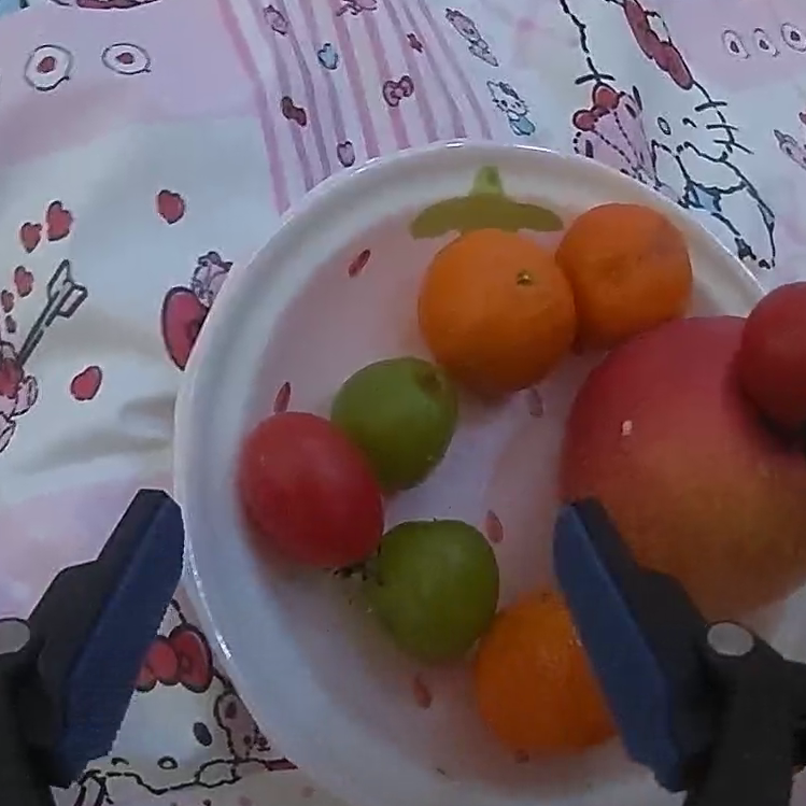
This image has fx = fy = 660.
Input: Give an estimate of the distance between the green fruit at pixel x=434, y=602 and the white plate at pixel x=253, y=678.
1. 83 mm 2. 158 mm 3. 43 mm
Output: 3
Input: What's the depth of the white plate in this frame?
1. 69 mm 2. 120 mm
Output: 2
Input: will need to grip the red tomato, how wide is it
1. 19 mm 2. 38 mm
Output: 2
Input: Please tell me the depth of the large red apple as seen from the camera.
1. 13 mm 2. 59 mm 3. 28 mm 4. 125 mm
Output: 4
